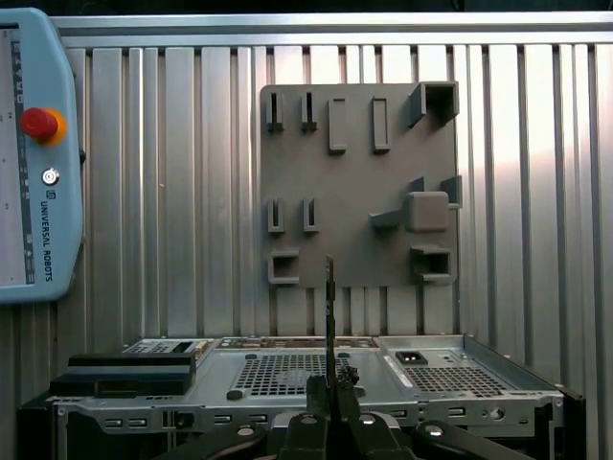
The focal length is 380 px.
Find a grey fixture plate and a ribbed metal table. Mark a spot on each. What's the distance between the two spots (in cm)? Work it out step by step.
Grey fixture plate: pixel (359, 183), depth ≈ 40.3 cm
Ribbed metal table: pixel (173, 192), depth ≈ 40.6 cm
Offset across the image ≈ 19.9 cm
Depth offset = 40.6 - 40.3 = 0.3 cm
Total distance = √(offset across the image² + depth offset²) = √(19.9² + 0.3²) = 19.9 cm
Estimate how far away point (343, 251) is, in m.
0.404
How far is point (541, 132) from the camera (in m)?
0.413
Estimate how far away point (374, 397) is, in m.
0.247
